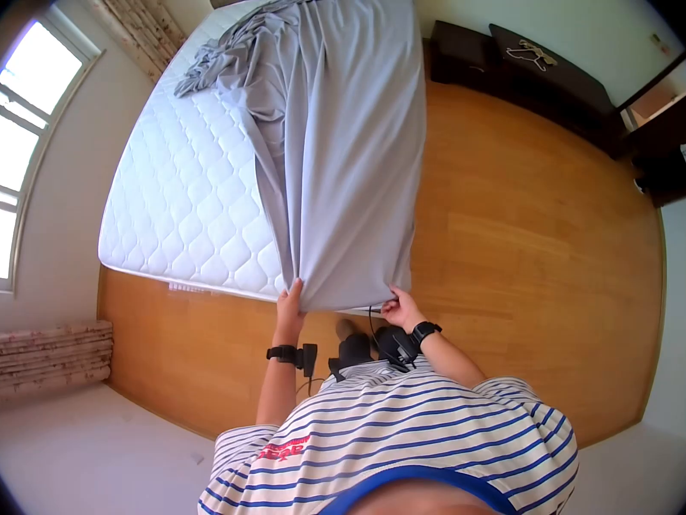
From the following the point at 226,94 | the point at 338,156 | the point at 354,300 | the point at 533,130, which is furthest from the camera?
the point at 533,130

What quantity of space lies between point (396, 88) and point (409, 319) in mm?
877

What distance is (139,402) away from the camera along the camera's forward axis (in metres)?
1.648

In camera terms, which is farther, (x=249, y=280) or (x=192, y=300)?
(x=192, y=300)

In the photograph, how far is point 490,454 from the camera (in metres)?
0.147

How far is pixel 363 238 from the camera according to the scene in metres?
0.678

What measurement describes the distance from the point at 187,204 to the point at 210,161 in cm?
19.7

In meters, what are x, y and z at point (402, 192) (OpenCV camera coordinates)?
(0.182, -0.200, 0.778)

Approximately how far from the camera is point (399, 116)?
0.846 metres

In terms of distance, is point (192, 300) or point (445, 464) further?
point (192, 300)

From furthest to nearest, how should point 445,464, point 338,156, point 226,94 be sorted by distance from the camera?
point 226,94 → point 338,156 → point 445,464

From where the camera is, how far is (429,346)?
1.647 feet

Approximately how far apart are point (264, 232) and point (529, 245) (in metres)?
1.466

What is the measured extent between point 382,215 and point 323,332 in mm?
753

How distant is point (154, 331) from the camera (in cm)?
147.3

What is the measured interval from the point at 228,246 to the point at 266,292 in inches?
8.67

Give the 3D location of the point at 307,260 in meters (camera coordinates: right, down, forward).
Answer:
(-0.083, 0.007, 0.621)

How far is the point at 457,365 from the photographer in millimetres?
443

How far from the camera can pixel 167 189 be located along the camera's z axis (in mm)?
922

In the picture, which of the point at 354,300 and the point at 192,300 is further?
the point at 192,300

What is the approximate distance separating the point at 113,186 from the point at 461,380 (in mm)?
1654

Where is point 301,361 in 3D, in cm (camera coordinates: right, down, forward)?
(-8.5, 20.9, 50.0)

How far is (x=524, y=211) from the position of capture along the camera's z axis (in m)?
1.297
